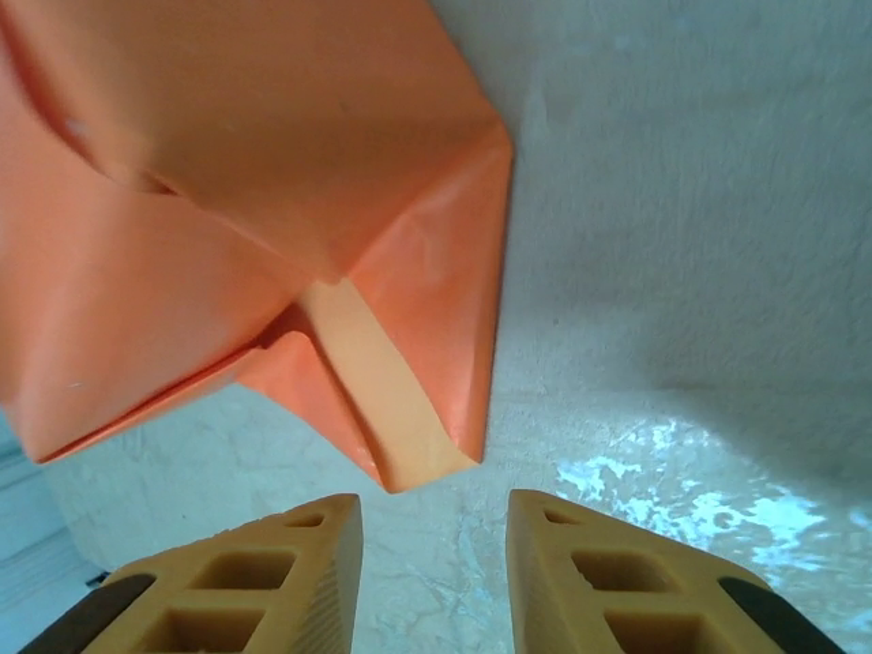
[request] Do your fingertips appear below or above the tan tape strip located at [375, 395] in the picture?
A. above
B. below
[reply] B. below
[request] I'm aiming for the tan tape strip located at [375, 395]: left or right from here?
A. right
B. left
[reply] B. left
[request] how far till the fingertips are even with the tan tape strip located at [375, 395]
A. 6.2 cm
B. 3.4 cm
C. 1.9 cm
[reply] A. 6.2 cm
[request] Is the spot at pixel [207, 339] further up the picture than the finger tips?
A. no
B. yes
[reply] B. yes
